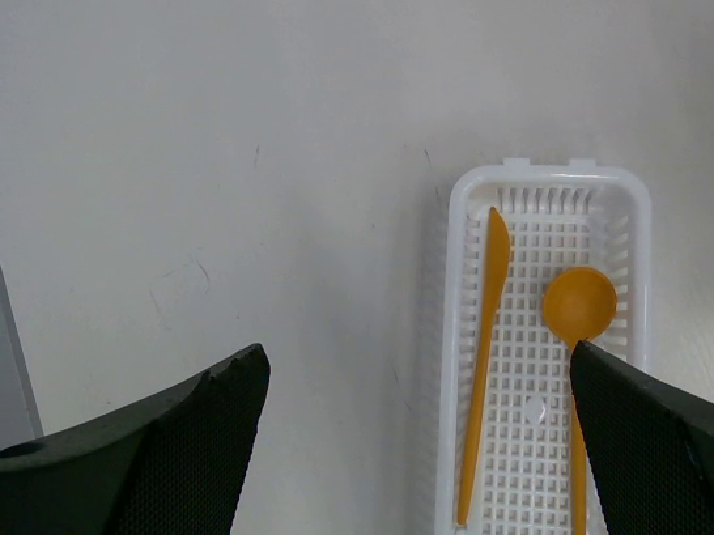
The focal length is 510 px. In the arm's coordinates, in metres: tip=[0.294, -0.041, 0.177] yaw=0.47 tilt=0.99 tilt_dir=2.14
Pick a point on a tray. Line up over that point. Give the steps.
Tray: pixel (445, 368)
Where the gripper would land: (457, 350)
Gap right in the image ≈ -0.007 m
Gap up in the image ≈ -0.009 m
Image right, in the arm's axes = (cos(yaw), sin(yaw)) = (cos(0.47), sin(0.47)) = (0.892, 0.453)
Image up, in the arm's axes = (-sin(yaw), cos(yaw)) = (-0.453, 0.892)
Move = gap right * image right + gap up * image up = -0.007 * (0.892, 0.453) + (-0.009) * (-0.453, 0.892) = (-0.002, -0.011) m
New position = tip + move = (0.294, -0.041) + (-0.002, -0.011) = (0.292, -0.052) m
Distance to move = sqrt((-0.002)^2 + (-0.011)^2) = 0.011 m
Lined up before moving (within 0.02 m)? 0.011 < 0.02, so yes
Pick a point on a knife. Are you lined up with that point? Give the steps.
Knife: pixel (481, 368)
Where the gripper would land: (457, 350)
Gap right in the image ≈ 0.012 m
Gap up in the image ≈ -0.010 m
Image right, in the arm's axes = (cos(yaw), sin(yaw)) = (cos(0.47), sin(0.47)) = (0.892, 0.453)
Image up, in the arm's axes = (-sin(yaw), cos(yaw)) = (-0.453, 0.892)
Move = gap right * image right + gap up * image up = 0.012 * (0.892, 0.453) + (-0.010) * (-0.453, 0.892) = (0.015, -0.003) m
New position = tip + move = (0.294, -0.041) + (0.015, -0.003) = (0.309, -0.044) m
Distance to move = sqrt(0.015^2 + (-0.003)^2) = 0.015 m
Lined up (within 0.02 m)? 0.015 < 0.02, so yes
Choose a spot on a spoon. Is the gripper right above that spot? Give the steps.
Spoon: pixel (579, 315)
Where the gripper would land: (457, 350)
Gap right in the image ≈ 0.068 m
Gap up in the image ≈ 0.019 m
Image right, in the arm's axes = (cos(yaw), sin(yaw)) = (cos(0.47), sin(0.47)) = (0.892, 0.453)
Image up, in the arm's axes = (-sin(yaw), cos(yaw)) = (-0.453, 0.892)
Move = gap right * image right + gap up * image up = 0.068 * (0.892, 0.453) + 0.019 * (-0.453, 0.892) = (0.052, 0.048) m
New position = tip + move = (0.294, -0.041) + (0.052, 0.048) = (0.346, 0.007) m
Distance to move = sqrt(0.052^2 + 0.048^2) = 0.071 m
Lined up (within 0.02 m)? 0.071 >= 0.02, so no
